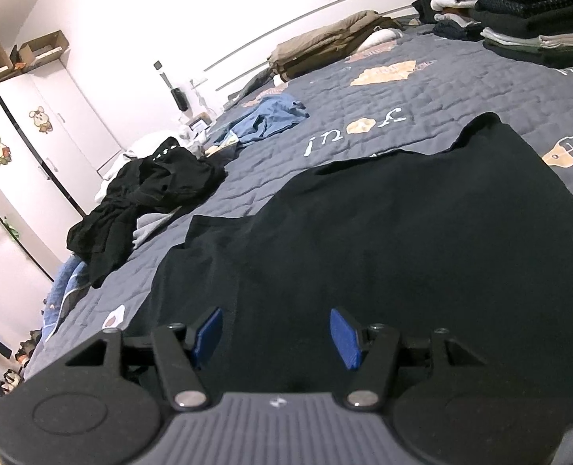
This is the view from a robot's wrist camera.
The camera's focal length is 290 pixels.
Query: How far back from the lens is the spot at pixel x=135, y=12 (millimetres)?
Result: 1468 mm, roughly.
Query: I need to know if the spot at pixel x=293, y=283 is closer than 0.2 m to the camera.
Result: nope
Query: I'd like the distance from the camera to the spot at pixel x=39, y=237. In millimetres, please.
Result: Looks like 1512 mm.
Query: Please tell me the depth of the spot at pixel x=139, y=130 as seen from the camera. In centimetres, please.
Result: 217.0 cm from the camera.
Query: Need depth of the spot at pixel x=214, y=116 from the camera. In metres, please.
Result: 1.946 m or so.
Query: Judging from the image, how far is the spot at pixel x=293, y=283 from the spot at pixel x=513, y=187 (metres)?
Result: Best guess: 0.209 m.
